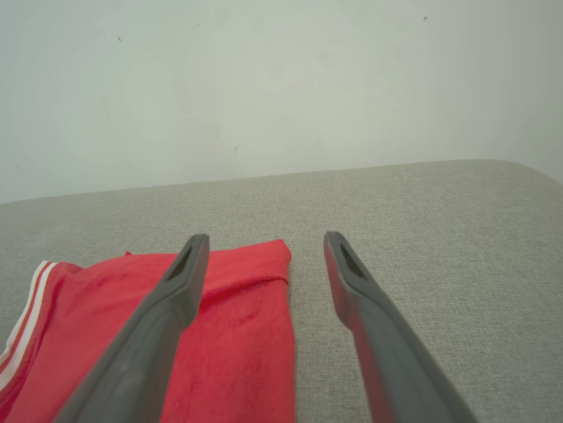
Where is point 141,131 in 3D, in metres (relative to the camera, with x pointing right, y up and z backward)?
(-0.316, 0.180, -0.657)

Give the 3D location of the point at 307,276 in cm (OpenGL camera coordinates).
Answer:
(2.4, -5.9, -25.9)

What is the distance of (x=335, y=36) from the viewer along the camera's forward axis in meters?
0.545

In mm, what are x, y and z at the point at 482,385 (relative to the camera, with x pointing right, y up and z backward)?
(125, -107, -168)

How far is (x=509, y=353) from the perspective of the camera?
18.1 centimetres

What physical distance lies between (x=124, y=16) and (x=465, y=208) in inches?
26.23

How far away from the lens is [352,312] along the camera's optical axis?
0.083 meters

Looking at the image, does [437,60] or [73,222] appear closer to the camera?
[73,222]

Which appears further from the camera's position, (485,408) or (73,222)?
(73,222)

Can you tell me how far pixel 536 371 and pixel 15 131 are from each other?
100.0 centimetres

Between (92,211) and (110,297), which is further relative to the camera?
(92,211)

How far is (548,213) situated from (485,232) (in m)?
0.093

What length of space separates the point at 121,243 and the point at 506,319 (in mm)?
387

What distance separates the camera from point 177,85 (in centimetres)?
60.5

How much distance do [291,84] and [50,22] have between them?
1.623 ft

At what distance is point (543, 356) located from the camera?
177mm

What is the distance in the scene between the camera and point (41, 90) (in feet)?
2.073

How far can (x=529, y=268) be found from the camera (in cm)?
24.1

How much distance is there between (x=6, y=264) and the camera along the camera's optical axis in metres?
0.334

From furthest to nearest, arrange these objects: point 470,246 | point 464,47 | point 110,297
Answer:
point 464,47
point 470,246
point 110,297

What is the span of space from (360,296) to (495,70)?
0.667 metres

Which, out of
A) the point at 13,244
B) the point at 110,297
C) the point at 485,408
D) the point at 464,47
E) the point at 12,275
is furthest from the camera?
the point at 464,47

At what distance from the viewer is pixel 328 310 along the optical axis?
22.5cm
